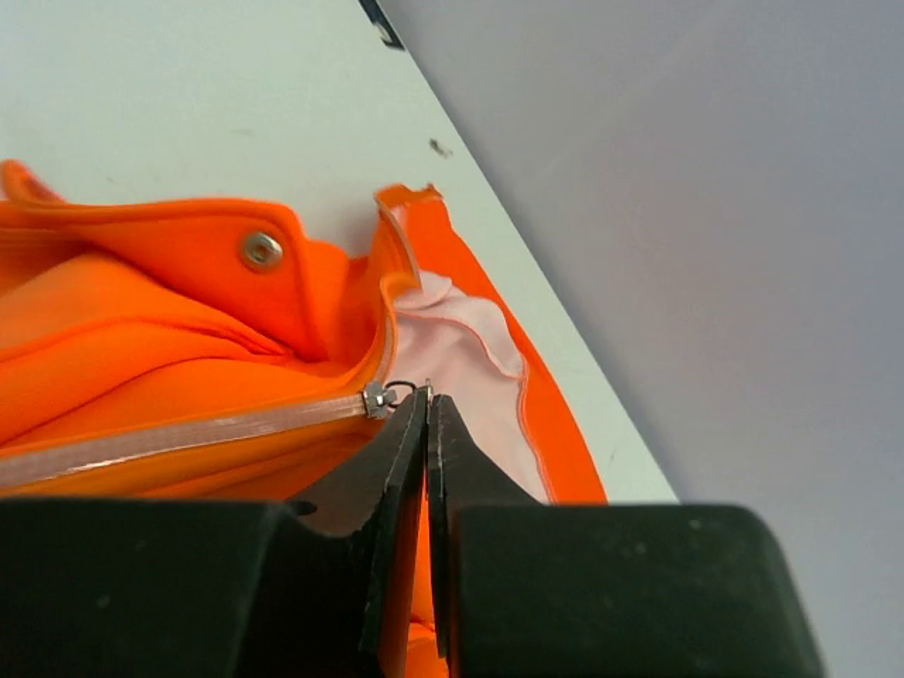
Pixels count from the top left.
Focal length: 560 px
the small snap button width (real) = 19 mm
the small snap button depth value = 273 mm
